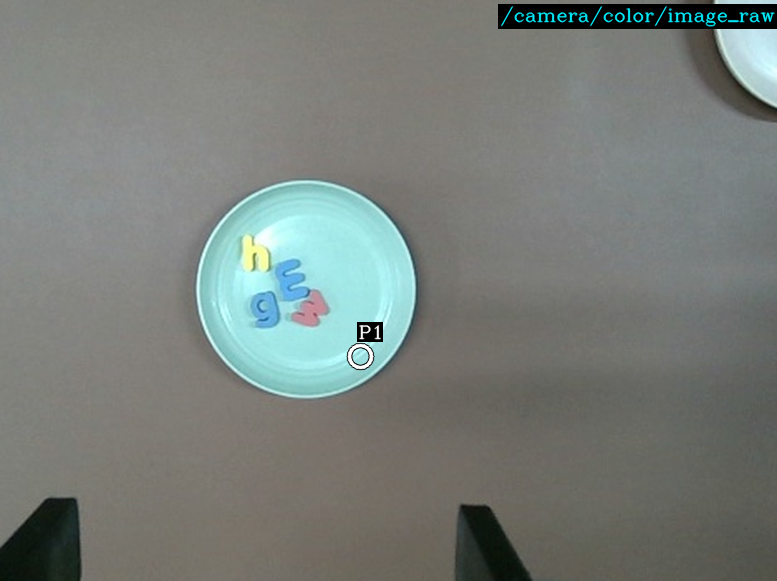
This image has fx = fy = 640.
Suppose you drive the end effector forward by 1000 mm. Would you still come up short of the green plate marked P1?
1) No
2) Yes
1
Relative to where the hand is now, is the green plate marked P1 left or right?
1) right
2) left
1
